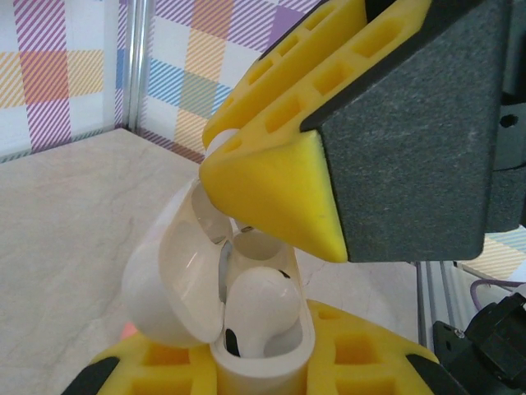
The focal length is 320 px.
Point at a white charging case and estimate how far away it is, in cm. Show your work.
Pixel: (182, 271)
Opposite edges: (143, 240), (308, 358)
Apparent size = sqrt((308 - 143)^2 + (358 - 240)^2) = 203 px
Real size: about 3.7 cm
Depth = focal length * real size / apparent size = 320 * 3.7 / 203 = 5.8 cm
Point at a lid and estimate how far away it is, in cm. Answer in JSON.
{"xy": [158, 262], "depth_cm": 5.2}
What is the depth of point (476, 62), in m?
0.049
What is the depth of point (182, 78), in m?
0.731
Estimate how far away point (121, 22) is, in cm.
67.8
